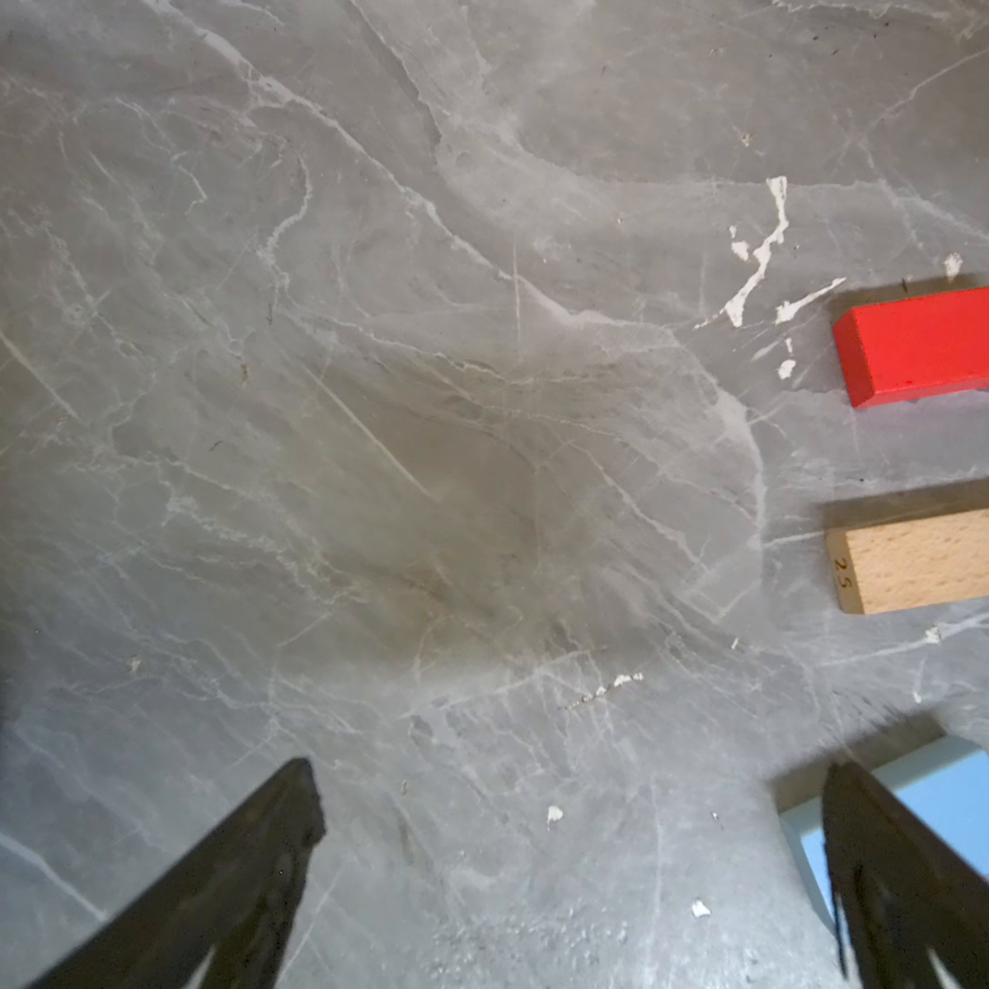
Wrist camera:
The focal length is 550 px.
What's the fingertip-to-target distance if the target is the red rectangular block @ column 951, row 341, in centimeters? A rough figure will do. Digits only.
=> 18
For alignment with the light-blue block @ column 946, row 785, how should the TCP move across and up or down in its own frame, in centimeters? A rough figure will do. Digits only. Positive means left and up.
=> -11, -5
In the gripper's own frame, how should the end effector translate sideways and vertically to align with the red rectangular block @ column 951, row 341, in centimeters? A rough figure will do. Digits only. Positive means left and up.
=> -13, 4
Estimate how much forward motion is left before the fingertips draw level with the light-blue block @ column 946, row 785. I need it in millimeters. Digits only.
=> 40
